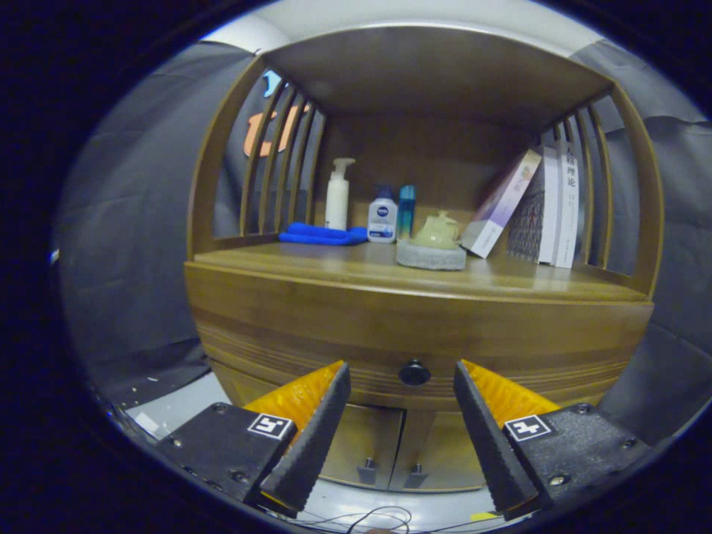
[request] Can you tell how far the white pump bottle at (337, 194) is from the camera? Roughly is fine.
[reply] About 458 mm
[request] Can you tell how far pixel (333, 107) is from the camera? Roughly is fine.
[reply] About 440 mm
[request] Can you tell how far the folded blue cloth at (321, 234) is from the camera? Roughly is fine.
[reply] About 408 mm
